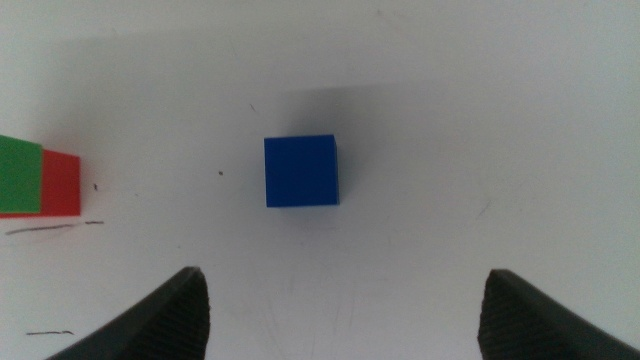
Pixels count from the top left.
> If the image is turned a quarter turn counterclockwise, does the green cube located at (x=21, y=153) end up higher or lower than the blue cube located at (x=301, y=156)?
lower
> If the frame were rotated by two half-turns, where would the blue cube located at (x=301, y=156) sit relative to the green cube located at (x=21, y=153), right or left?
right
